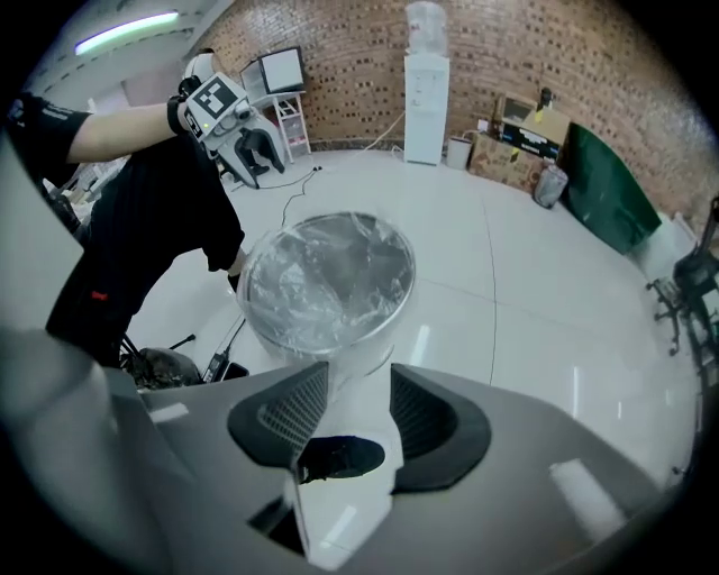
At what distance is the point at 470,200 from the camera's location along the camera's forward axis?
84.5cm

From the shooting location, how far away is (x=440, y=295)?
0.510m

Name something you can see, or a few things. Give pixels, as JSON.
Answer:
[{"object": "basket", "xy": [337, 349]}]

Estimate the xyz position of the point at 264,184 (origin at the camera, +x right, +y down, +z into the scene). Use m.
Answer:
(-0.865, -0.885, 1.299)

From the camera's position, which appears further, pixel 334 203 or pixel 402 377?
pixel 334 203

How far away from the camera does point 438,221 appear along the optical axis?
2.407 ft

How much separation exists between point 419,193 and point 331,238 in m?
0.849

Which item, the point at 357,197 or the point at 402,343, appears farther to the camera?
the point at 357,197

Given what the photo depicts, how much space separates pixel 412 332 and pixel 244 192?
1.747m

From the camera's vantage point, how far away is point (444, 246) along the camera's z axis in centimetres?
63.7

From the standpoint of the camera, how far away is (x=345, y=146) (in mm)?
1674

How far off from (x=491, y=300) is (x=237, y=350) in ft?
2.773

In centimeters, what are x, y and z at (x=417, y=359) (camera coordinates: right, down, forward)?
(15.0, 20.3, 40.7)

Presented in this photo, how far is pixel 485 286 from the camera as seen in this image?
511mm

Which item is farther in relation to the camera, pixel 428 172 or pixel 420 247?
pixel 428 172

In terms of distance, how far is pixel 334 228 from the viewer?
0.997ft

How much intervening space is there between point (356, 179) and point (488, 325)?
1156 millimetres

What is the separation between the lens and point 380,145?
1.540m
